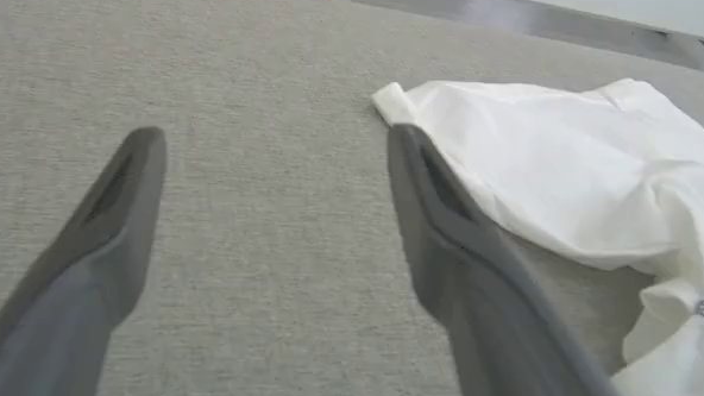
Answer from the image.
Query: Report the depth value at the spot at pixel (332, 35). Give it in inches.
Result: 13.5 inches
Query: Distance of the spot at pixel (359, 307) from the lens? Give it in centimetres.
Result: 21.6 centimetres
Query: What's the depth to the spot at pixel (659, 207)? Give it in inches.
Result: 10.8 inches
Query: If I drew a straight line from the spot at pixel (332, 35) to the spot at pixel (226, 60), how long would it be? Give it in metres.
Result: 0.085 metres
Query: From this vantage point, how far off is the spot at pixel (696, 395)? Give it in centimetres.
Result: 21.3 centimetres
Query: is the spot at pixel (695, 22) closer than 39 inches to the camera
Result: no
